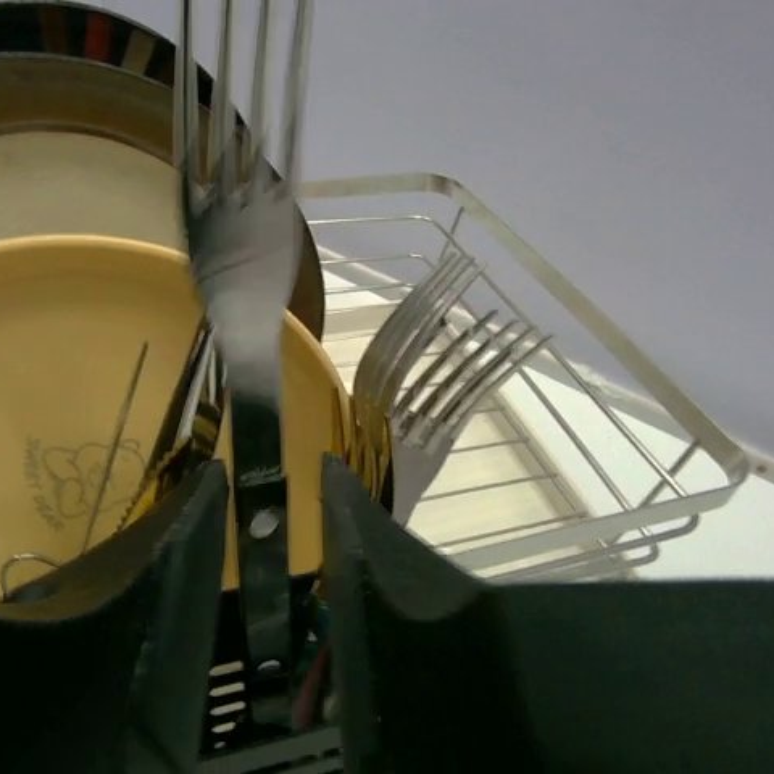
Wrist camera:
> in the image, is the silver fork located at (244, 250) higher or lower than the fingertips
higher
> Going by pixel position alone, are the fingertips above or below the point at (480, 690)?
above
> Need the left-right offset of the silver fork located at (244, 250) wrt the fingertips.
left 0.004 metres
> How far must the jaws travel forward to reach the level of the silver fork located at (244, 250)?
0.018 metres
